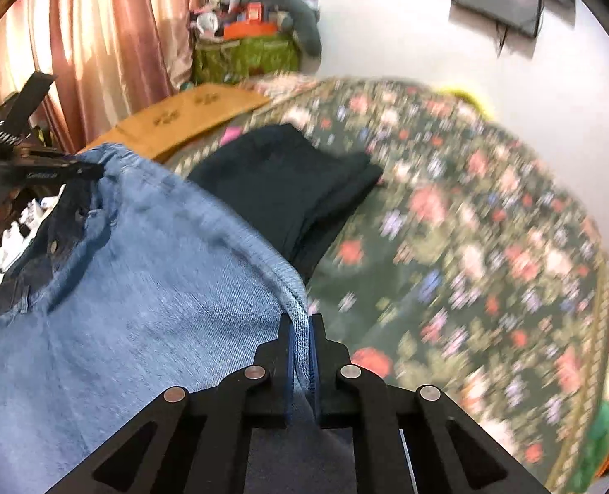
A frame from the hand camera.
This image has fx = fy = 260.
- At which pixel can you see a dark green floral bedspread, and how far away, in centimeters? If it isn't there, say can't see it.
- <492, 242>, 25.7 cm
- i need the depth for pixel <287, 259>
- About 15.5 cm
